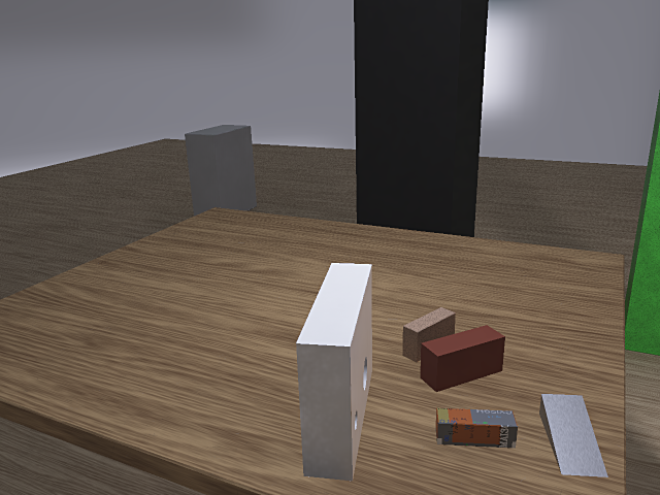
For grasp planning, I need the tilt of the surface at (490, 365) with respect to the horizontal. 90°
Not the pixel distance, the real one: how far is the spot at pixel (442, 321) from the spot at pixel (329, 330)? 28.1 centimetres
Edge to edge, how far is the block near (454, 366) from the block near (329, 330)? 6.1 centimetres
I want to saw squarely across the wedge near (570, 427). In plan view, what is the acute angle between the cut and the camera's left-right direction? 7°
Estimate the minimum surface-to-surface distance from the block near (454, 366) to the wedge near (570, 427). 8.7 centimetres
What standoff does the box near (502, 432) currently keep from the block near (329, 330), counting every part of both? 7.9 centimetres
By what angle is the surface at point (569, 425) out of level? 15°
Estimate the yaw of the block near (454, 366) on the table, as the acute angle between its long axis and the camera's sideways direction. 25°
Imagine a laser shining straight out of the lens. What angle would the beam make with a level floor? 20°
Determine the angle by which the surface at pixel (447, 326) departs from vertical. 0°
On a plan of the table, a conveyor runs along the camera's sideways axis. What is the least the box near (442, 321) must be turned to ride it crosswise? 49°
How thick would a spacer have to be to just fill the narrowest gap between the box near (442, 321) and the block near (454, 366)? 3.2 centimetres
